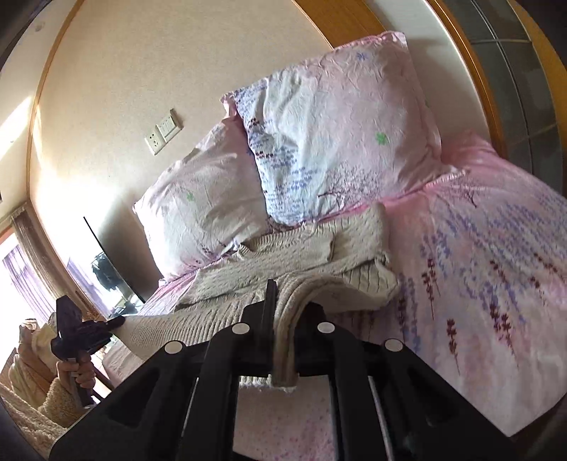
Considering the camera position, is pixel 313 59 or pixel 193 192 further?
pixel 193 192

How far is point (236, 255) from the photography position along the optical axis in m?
0.59

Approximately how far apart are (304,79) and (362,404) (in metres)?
0.50

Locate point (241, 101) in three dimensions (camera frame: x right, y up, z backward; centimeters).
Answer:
(-10.6, 32.9, -48.6)

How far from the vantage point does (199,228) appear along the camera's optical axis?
0.58 metres

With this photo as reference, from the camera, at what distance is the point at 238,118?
0.52 m

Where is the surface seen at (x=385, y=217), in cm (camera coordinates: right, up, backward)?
(16.9, 2.1, -33.3)

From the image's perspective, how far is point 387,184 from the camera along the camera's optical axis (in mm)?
374

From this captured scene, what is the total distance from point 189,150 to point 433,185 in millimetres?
693

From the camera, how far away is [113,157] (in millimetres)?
735

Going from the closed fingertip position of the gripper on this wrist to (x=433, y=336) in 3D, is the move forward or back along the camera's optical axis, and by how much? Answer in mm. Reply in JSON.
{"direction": "forward", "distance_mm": 26}

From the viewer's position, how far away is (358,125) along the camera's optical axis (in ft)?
1.17

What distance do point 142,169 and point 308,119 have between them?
0.69 m

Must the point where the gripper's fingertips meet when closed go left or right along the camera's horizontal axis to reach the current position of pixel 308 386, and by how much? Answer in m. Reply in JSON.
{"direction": "right", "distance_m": 0.025}

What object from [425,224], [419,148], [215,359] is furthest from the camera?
[419,148]

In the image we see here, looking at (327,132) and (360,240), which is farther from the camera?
(327,132)

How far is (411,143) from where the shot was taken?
13.10 inches

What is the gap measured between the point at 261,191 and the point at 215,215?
136mm

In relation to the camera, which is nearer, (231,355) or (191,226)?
(231,355)

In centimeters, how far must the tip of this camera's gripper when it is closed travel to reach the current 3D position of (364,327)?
14.5

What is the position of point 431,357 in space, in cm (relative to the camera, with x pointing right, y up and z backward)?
(13.4, -11.5, -13.9)

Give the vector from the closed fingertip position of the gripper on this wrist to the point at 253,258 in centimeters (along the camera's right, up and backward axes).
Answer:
(-7.2, -3.3, -40.3)

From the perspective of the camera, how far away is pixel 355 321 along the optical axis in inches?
9.10

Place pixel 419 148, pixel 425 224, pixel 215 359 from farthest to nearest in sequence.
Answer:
1. pixel 419 148
2. pixel 425 224
3. pixel 215 359

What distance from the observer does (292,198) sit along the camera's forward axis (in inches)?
18.96

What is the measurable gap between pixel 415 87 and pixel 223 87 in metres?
0.49

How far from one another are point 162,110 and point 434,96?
2.692 feet
